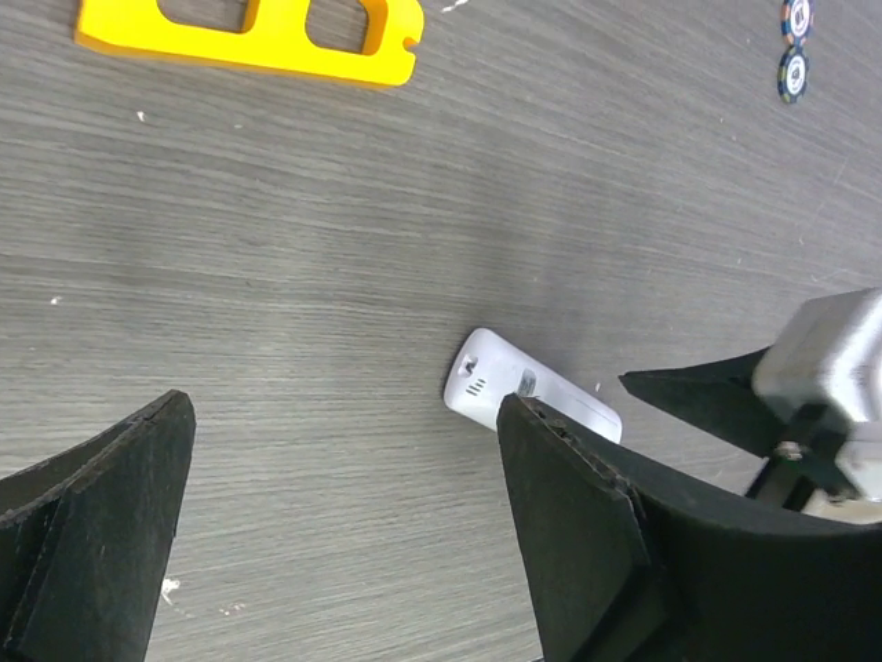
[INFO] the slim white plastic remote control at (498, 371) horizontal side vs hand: right
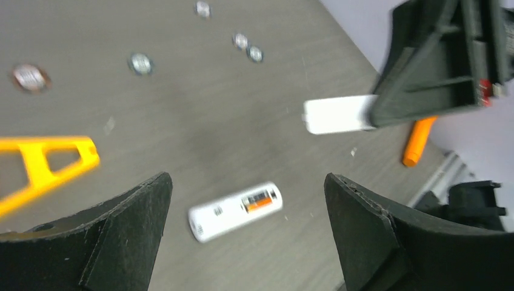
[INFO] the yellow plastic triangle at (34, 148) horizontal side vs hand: left
